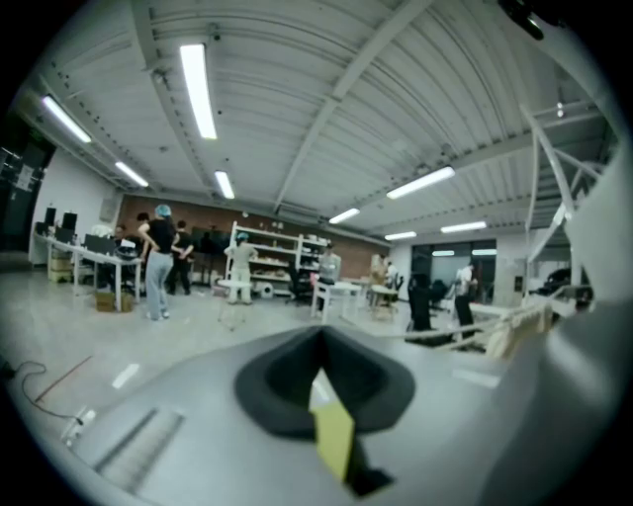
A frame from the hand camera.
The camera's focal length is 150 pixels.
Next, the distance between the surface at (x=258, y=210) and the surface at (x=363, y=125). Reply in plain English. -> Best guess: 3.98 m.
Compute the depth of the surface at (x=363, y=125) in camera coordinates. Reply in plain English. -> The surface at (x=363, y=125) sits about 1.47 m away.
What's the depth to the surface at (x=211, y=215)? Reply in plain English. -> I'd estimate 4.04 m.
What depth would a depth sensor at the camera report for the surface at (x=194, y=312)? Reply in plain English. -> It's roughly 2.04 m from the lens.
